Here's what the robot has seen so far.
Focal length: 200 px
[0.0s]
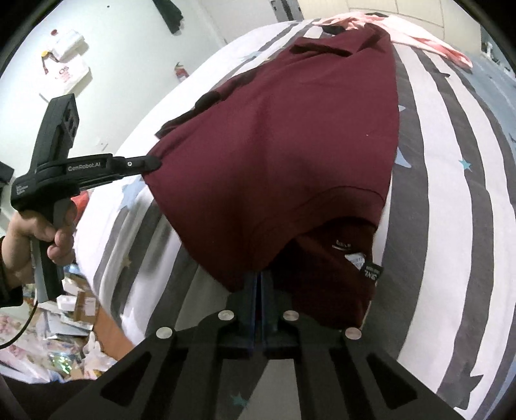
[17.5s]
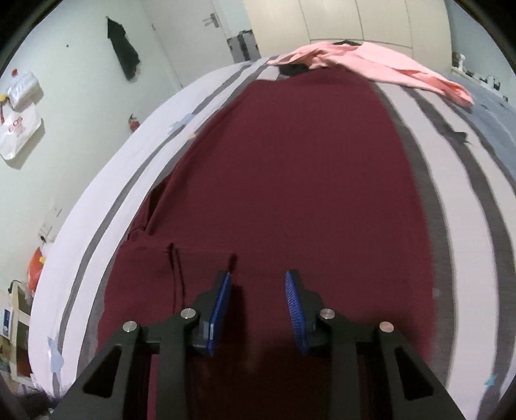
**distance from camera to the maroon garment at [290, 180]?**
The maroon garment at [290, 180] sits about 170 mm away.

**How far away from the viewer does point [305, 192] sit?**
About 159 mm from the camera.

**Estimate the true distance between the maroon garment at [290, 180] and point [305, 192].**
It's about 19 mm.

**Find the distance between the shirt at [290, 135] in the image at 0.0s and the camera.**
It's about 185 mm away.

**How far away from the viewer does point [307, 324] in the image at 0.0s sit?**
About 73 mm.

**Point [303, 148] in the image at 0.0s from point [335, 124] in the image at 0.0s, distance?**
Straight line: 51 mm.

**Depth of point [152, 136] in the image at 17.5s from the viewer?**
Maybe 406 mm.

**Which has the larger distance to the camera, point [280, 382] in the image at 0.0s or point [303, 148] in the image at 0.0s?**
Point [303, 148] in the image at 0.0s, it's more distant.

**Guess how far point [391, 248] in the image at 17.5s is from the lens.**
I'd say 113 mm.

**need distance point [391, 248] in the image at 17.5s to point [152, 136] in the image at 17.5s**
About 513 mm.

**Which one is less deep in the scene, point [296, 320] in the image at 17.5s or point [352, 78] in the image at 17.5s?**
The closer one is point [296, 320] in the image at 17.5s.

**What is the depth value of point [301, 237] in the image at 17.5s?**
Roughly 137 mm from the viewpoint.

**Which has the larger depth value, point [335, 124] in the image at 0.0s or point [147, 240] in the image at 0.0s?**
I'd go with point [147, 240] in the image at 0.0s.

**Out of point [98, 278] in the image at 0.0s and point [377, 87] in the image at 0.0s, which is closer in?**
Point [377, 87] in the image at 0.0s sits closer.

